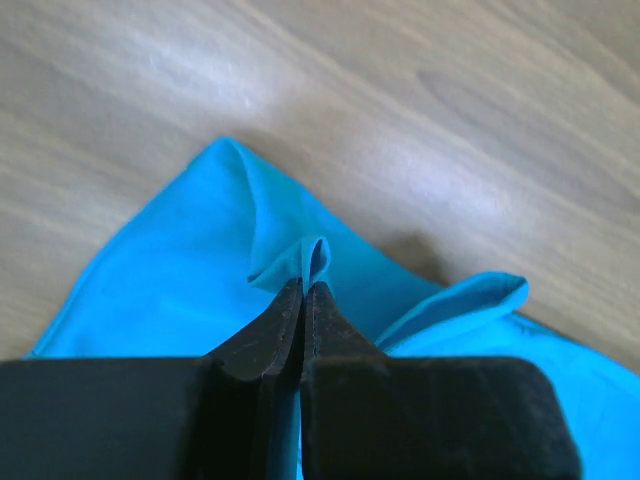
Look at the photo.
<question>How much distance separates the camera from point <368, 325>? Round it. Write numbers in words.</question>
<answer>twenty centimetres</answer>
<question>How much distance separates the camera from point <54, 392>? Round it. Write numbers in words.</question>
<answer>three centimetres</answer>
<question>How much distance separates the camera from point <189, 208>? Round it. Write numbers in words.</question>
<answer>eighteen centimetres</answer>
<question>How much distance separates the camera from point <219, 307>? Round it. Write numbers in words.</question>
<answer>nineteen centimetres</answer>
<question>How much distance separates the camera from point <219, 319>? Round it. Write numbers in words.</question>
<answer>nineteen centimetres</answer>
<question>How much distance separates the camera from point <571, 409>? Round it. Write numbers in words.</question>
<answer>twenty-four centimetres</answer>
<question>Quick one: depth of point <403, 324>? Round it. Write numbers in words.</question>
<answer>twenty centimetres</answer>
